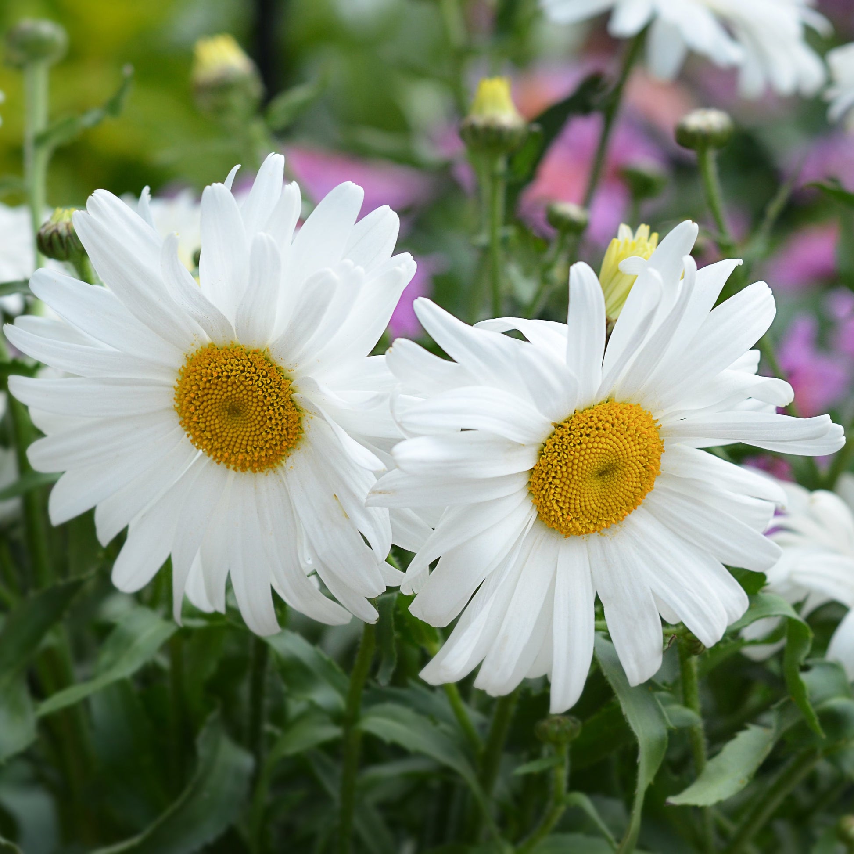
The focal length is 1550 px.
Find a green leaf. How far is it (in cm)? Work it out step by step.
Location: (791, 650)
Edge pixels: (763, 592), (822, 736)
Apparent size = √((822 - 763)² + (736 - 592)²) = 156 px
Real size ≈ 2.8 cm
Depth = focal length · real size / apparent size = 1550 · 2.8 / 156 = 27.8 cm
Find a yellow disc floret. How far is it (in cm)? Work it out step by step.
Location: (596, 467)
Edge pixels: (545, 522), (647, 413)
Apparent size = √((647 - 545)² + (522 - 413)²) = 149 px
Real size ≈ 2.5 cm
Depth = focal length · real size / apparent size = 1550 · 2.5 / 149 = 26.0 cm
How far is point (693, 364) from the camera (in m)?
0.253
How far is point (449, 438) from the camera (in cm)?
24.0
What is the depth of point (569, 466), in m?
0.255
